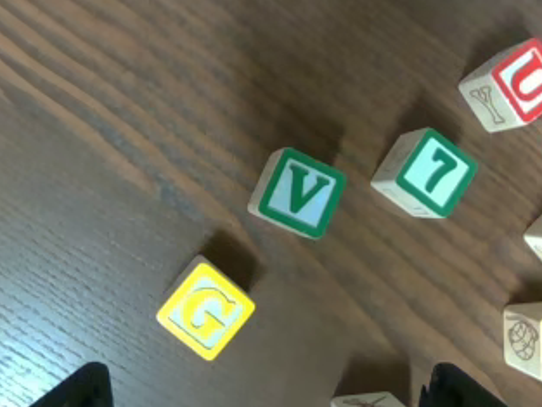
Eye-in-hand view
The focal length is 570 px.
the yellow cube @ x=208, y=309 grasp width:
33 millimetres
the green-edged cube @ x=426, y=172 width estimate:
37 millimetres
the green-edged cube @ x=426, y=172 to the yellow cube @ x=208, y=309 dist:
110 millimetres
